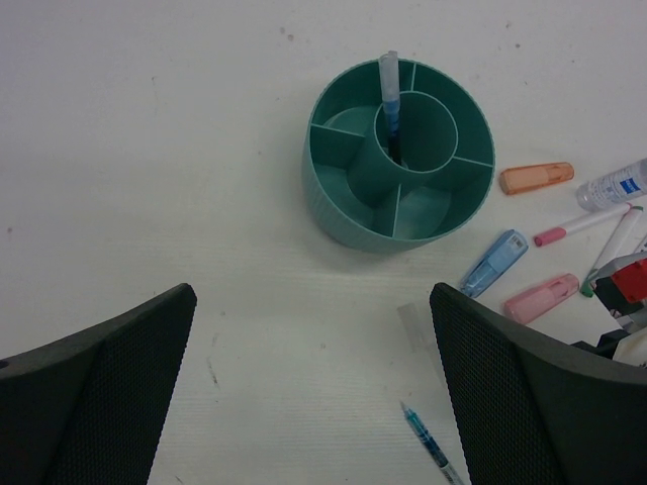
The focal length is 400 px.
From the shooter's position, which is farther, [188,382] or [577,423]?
[188,382]

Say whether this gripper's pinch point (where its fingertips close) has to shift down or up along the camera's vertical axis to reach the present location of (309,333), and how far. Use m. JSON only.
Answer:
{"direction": "down", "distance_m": 0.055}

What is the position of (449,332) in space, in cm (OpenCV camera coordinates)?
(3.9, 2.9, 12.9)

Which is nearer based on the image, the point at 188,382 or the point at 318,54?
the point at 188,382

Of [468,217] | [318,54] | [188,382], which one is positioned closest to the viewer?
[468,217]

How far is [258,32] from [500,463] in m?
0.425

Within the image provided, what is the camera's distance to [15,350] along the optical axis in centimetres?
31.6

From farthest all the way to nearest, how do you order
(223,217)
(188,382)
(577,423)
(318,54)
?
(318,54) > (223,217) > (188,382) > (577,423)

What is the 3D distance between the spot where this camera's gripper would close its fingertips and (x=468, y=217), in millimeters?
190

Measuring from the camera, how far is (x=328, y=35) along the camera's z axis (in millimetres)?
413

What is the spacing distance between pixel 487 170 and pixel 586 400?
27.3cm

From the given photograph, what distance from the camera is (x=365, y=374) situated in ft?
1.167

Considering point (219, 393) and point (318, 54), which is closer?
point (219, 393)

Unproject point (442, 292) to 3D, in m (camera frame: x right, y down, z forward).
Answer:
(0.039, 0.016, 0.137)

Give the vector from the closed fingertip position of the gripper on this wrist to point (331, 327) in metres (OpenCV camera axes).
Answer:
(0.009, 0.050, 0.210)

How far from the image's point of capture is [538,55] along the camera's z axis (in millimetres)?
451

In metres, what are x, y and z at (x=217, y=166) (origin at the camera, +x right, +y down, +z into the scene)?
(-0.105, -0.074, 0.369)

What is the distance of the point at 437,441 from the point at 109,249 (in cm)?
33.8

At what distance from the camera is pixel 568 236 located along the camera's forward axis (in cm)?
41.4

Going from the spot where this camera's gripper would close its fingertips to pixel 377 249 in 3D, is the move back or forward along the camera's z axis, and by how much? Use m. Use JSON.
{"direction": "forward", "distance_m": 0.178}

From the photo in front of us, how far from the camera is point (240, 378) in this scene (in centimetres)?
33.9

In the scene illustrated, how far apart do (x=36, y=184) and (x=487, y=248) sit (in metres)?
0.423

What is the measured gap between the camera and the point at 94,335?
0.095 meters

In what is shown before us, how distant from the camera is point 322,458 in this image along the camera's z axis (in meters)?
0.338

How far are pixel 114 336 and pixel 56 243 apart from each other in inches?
11.92

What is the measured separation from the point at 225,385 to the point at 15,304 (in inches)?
7.30

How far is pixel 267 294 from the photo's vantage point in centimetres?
35.5
